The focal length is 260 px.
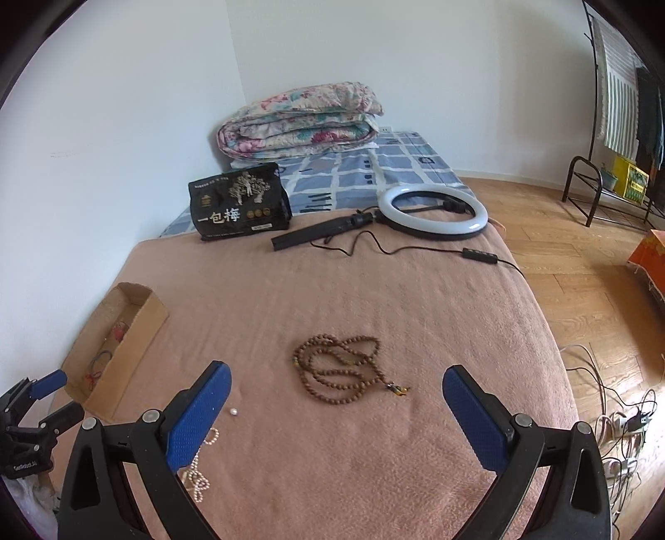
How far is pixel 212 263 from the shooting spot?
50.5 centimetres

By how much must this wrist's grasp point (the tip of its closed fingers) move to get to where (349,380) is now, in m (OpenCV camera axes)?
(0.016, 0.072, 0.158)

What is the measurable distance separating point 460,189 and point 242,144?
93.1 cm

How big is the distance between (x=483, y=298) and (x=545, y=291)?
66.6cm

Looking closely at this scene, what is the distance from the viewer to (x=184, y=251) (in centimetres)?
56.3

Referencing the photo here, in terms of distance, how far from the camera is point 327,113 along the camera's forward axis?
0.89 m

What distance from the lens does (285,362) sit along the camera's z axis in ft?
1.05

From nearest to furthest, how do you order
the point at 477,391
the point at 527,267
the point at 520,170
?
the point at 477,391
the point at 527,267
the point at 520,170

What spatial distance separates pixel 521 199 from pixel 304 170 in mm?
1313

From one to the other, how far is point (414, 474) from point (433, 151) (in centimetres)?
112.6

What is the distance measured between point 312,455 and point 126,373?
335 millimetres

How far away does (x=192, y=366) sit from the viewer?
327 millimetres

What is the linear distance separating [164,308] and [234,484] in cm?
33.7

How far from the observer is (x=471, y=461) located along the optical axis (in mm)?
192

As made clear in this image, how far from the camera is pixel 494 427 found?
61 millimetres

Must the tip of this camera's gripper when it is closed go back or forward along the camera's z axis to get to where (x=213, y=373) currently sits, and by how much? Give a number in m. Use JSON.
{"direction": "back", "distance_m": 0.035}

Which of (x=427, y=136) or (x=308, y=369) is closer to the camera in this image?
(x=308, y=369)

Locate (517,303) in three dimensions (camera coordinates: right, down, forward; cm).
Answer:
(28.5, 2.4, 32.5)

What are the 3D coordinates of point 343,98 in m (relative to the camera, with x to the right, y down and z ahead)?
(0.037, -0.760, 0.815)

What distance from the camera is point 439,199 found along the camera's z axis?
0.58 m

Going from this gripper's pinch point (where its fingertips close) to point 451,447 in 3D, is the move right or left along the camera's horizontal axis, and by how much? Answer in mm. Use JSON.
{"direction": "right", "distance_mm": 122}

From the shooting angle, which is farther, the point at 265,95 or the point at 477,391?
the point at 265,95

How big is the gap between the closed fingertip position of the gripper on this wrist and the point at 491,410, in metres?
0.08

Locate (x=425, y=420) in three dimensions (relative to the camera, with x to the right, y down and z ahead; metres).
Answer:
(0.099, 0.144, 0.240)

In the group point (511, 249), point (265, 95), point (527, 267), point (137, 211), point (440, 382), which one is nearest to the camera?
point (440, 382)

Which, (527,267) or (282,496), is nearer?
(282,496)

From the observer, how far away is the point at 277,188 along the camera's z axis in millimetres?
504
